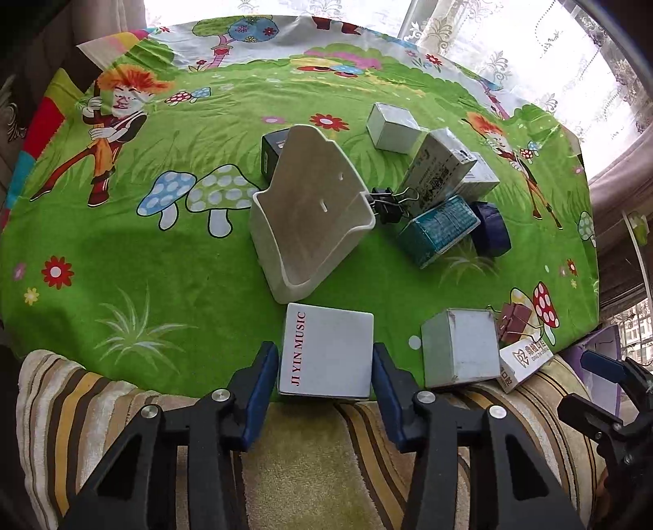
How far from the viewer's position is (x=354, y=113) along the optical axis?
0.798 feet

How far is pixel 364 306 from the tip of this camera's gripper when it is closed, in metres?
0.045

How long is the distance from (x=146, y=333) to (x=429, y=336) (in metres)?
0.180

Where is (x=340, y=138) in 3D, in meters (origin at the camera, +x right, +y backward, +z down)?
(0.018, -0.218, -0.141)

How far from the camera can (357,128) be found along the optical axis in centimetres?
23.0

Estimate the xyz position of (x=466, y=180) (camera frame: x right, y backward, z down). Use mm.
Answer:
(118, -169, -83)

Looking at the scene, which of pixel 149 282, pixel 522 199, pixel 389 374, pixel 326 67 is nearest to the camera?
pixel 389 374

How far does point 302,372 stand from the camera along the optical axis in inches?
3.89

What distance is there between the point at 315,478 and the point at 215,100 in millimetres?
348

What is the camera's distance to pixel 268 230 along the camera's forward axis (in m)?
0.128

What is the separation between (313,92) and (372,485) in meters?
0.367

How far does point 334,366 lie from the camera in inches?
4.01

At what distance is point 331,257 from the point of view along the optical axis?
4.03 inches

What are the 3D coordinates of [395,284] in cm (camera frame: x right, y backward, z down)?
(5.1, -17.0, 0.2)

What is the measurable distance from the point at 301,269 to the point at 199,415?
82 mm

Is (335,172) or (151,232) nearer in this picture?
(335,172)

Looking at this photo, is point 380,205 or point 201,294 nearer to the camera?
point 201,294

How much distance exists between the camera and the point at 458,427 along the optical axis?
0.208ft

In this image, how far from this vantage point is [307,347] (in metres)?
0.103

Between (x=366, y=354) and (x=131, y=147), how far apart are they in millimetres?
288

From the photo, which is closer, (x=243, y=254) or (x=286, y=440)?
(x=286, y=440)

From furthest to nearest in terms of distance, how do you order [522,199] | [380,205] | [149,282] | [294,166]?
[522,199] → [380,205] → [149,282] → [294,166]

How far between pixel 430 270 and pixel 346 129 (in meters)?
0.168

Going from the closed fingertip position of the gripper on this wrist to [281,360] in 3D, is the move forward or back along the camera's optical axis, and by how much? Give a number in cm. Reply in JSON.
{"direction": "back", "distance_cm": 3.1}

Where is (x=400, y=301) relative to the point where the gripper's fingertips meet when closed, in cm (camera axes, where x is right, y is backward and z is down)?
(5.4, -3.6, -2.1)

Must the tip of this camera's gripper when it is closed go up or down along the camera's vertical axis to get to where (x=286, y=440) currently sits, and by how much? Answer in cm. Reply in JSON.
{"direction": "down", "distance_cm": 3.5}

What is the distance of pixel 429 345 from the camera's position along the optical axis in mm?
147
